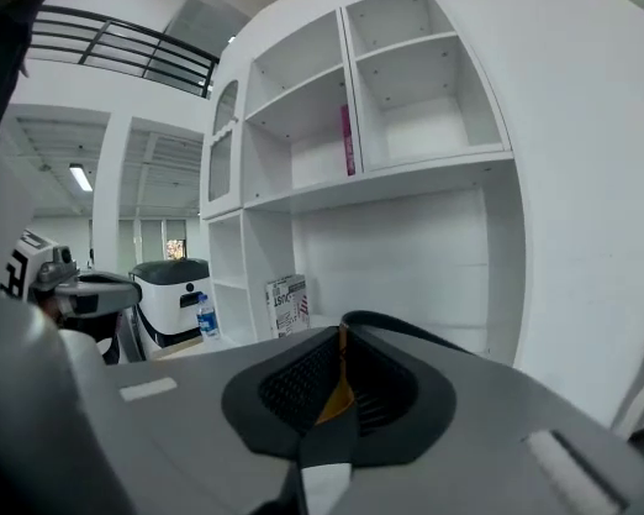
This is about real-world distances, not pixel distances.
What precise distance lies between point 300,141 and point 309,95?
276mm

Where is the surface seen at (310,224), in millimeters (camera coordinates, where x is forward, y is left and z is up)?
(791, 52, 142)

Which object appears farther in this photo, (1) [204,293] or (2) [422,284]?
(1) [204,293]

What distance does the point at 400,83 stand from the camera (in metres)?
0.364

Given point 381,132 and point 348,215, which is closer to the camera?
point 381,132

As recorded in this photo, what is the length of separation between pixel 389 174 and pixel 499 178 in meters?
0.257

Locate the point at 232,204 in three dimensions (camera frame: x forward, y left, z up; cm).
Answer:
(58.4, 30.0, 17.0)

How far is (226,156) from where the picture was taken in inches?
23.64

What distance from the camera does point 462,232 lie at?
46.0 cm

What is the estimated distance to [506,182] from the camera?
24.2 cm

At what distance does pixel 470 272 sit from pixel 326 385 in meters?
0.574

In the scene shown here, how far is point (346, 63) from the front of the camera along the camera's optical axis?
1.051 ft

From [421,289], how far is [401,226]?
0.221m

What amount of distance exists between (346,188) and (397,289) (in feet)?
1.293

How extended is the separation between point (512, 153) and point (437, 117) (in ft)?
1.153

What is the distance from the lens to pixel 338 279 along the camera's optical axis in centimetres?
74.6

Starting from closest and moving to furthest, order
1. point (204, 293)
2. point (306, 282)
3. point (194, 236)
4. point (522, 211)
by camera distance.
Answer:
point (522, 211) < point (306, 282) < point (204, 293) < point (194, 236)

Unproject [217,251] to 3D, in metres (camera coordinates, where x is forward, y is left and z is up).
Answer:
(0.764, 0.447, 0.020)

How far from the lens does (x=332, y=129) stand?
0.620m

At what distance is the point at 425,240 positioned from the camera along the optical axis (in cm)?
53.2

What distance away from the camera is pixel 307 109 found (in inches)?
19.93

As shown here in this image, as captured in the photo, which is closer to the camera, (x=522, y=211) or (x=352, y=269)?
(x=522, y=211)

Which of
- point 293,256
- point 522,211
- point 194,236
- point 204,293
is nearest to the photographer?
point 522,211
